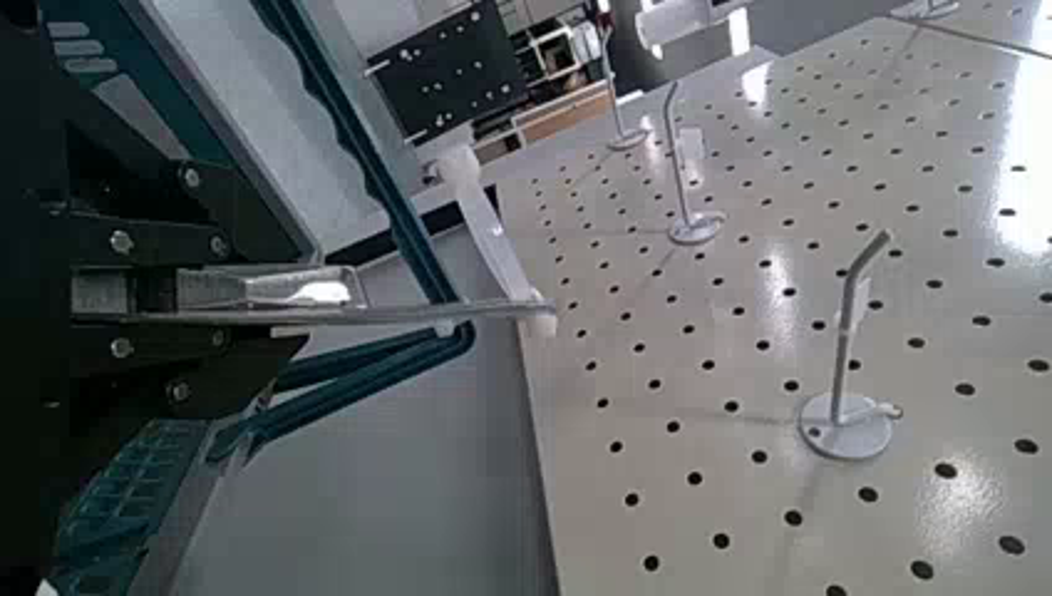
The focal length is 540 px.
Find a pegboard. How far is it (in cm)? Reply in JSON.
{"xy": [450, 78], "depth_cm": 451.9}
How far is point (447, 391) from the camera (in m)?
0.388
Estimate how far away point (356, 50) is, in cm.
419.3
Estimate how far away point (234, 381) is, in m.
0.117
